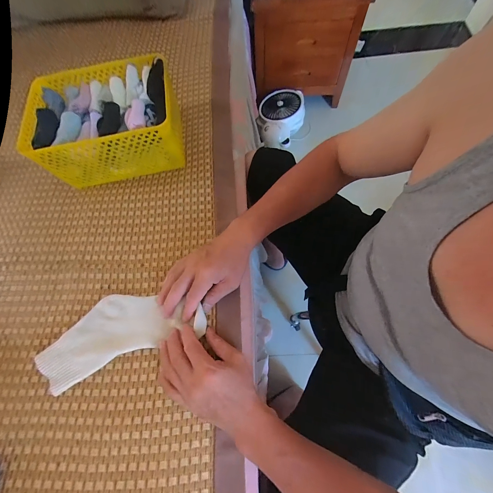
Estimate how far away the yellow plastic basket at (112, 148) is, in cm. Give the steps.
Edges: (16, 140), (179, 108)
Actual size ≈ 35.1 cm
Size in pixels = √((179 - 16)² + (140 - 108)²) = 166 px
Focal length ≈ 230 px
Distance = focal length · actual size / size in pixels = 230 · 35.1 / 166 = 48.6 cm
